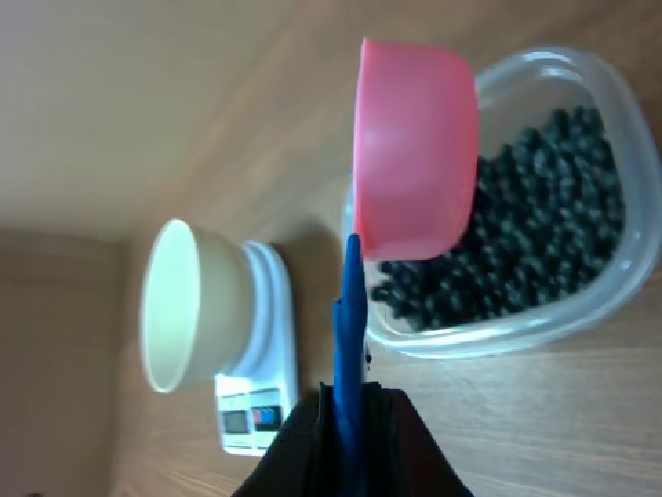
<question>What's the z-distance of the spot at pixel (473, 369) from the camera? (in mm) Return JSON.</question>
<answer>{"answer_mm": 271}</answer>
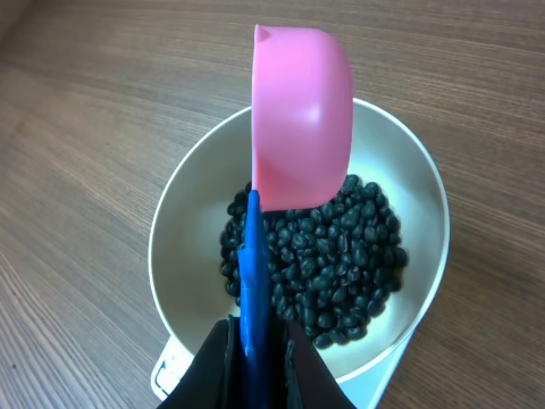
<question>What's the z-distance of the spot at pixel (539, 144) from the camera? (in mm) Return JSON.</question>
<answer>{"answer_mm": 264}</answer>
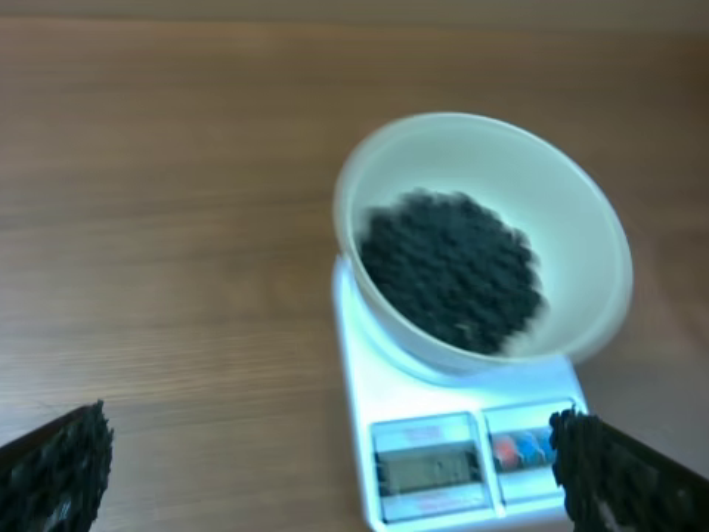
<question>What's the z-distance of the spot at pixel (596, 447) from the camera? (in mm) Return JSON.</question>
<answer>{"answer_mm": 87}</answer>
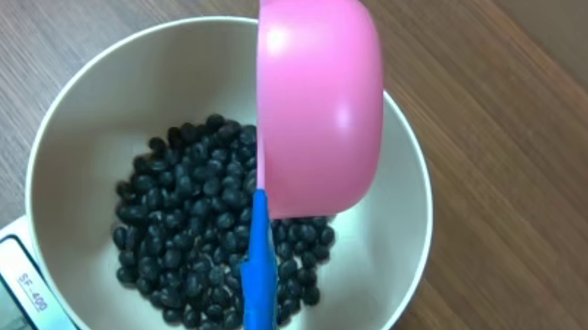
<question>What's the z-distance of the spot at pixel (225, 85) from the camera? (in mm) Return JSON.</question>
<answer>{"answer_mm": 258}</answer>
